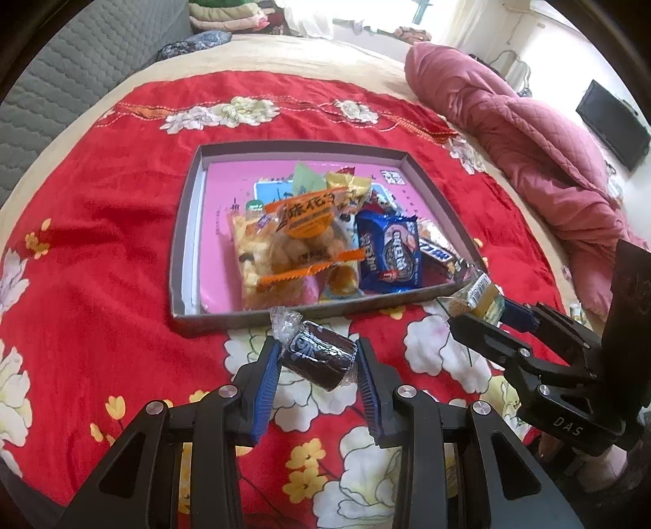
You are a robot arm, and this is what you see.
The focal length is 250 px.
the pink floor seen at (218, 251) distance from lens: 8 in
the dark wrapped cake seen at (320, 358) compared to the blue cookie pack seen at (393, 254), nearer: the dark wrapped cake
depth reading for the spot at (372, 86): 24 in
the spot at (223, 156) depth from viewpoint: 11 in
the spot at (243, 143) distance from lens: 11 in
sensor-to-spot at (199, 110) distance: 13 in
the spot at (344, 489) observed depth: 5 in
the spot at (361, 124) depth from viewpoint: 16 in
